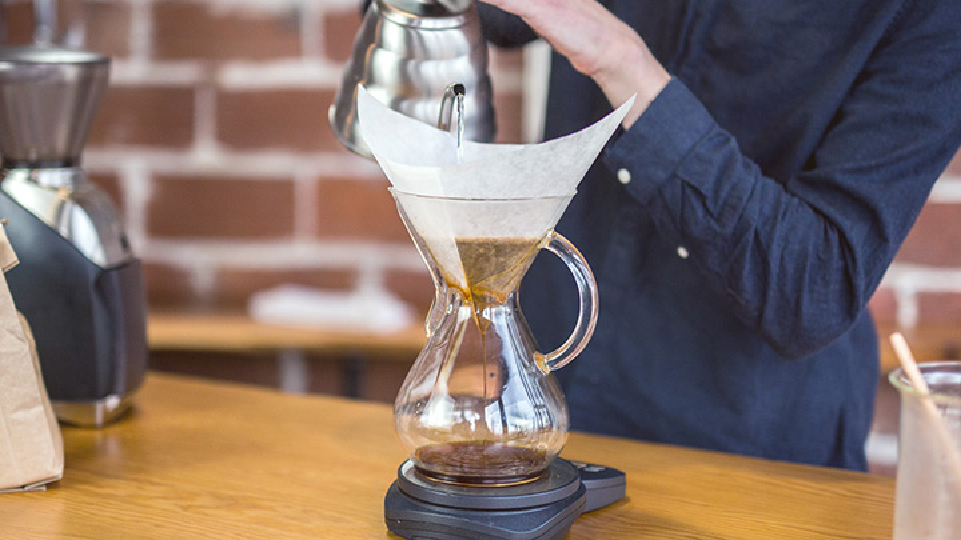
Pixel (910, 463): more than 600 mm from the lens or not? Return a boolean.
true
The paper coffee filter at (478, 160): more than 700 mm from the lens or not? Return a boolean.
true
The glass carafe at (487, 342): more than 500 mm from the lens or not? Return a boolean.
true
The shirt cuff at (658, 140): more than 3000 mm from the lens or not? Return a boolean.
false
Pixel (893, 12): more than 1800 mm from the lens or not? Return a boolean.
false
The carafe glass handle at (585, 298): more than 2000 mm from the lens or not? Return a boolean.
false
